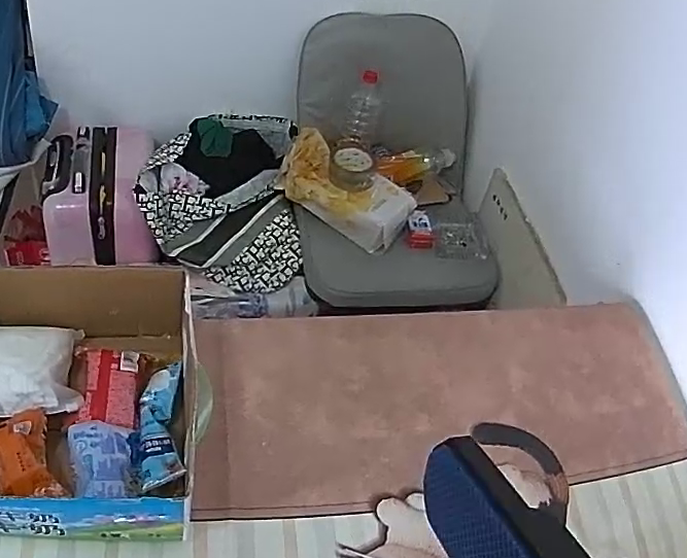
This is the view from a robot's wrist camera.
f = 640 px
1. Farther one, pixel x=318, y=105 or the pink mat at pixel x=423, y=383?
Pixel x=318, y=105
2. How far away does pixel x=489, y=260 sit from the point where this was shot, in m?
1.311 metres
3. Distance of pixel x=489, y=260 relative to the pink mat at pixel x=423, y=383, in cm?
64.2 centimetres
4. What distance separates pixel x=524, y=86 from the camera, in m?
1.199 metres
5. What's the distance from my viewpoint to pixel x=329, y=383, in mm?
701 millimetres
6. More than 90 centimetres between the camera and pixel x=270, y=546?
Nope
